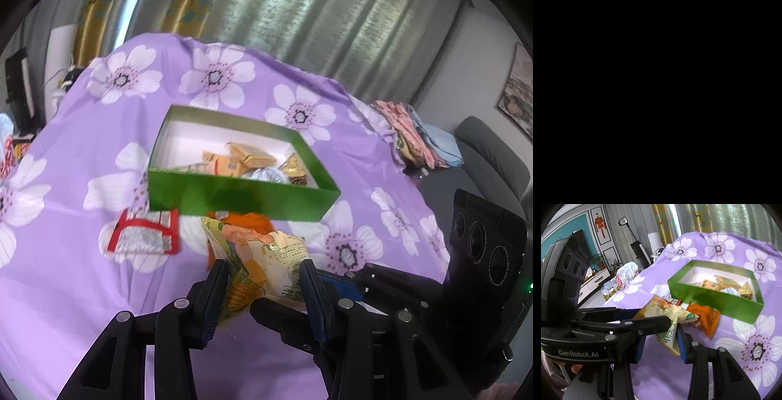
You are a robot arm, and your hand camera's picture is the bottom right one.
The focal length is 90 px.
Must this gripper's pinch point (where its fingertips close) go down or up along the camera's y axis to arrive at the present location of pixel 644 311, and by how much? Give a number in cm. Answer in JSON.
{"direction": "up", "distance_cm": 2.5}

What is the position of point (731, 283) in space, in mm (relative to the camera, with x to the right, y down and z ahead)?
(230, -63, 237)

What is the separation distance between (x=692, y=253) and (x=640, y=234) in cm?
120.0

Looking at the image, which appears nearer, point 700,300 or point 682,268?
point 700,300

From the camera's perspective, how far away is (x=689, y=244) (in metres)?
0.55

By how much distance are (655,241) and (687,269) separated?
95.9cm

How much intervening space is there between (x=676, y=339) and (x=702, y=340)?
107 mm

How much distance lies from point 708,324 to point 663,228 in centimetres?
129.9

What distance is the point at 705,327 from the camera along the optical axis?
6.44 inches

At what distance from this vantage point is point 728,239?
0.35 meters

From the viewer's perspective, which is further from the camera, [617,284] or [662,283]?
[617,284]

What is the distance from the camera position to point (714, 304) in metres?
0.20

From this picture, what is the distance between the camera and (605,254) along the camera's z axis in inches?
68.78

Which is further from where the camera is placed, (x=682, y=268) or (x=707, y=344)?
(x=682, y=268)

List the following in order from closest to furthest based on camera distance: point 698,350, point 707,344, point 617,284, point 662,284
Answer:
point 698,350 → point 707,344 → point 662,284 → point 617,284

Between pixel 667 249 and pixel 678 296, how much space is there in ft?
1.67

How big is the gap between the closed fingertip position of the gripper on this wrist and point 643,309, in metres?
0.04

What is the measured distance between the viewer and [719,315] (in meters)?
0.19

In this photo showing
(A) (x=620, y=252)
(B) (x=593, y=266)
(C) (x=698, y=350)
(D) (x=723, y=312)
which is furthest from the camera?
(A) (x=620, y=252)

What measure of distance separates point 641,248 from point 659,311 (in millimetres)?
1406

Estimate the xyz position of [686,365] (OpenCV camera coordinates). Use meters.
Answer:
(0.047, 0.117, 0.139)

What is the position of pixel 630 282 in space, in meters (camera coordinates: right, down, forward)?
(-0.169, -0.111, 0.473)

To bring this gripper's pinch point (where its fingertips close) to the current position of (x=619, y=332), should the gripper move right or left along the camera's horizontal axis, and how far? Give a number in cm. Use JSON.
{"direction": "left", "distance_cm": 3.2}

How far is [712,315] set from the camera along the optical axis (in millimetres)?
177

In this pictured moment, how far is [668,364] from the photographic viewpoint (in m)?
0.15

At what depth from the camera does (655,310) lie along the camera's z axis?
116 mm

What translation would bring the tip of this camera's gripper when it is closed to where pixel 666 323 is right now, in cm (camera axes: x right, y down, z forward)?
(0.3, -1.4, -3.5)
